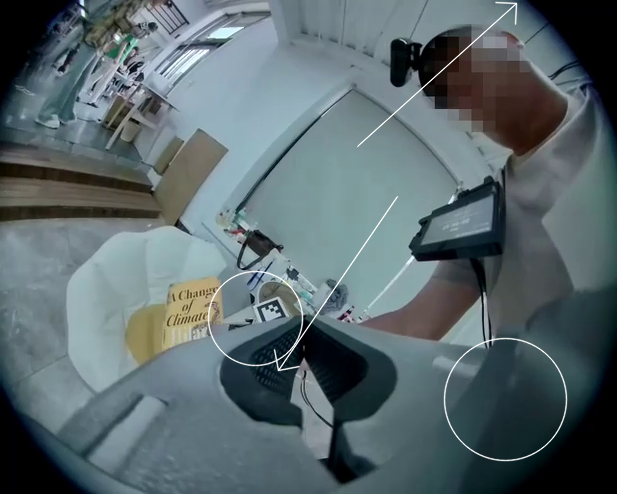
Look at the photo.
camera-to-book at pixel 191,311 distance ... 0.30m.
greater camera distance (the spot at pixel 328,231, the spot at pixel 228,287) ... The spot at pixel 328,231.
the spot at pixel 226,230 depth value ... 1.31m.
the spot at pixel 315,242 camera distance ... 1.45m.
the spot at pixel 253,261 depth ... 1.26m.
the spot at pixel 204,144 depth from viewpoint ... 1.20m.
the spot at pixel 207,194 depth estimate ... 1.27m.
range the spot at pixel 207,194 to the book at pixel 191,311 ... 1.39m.
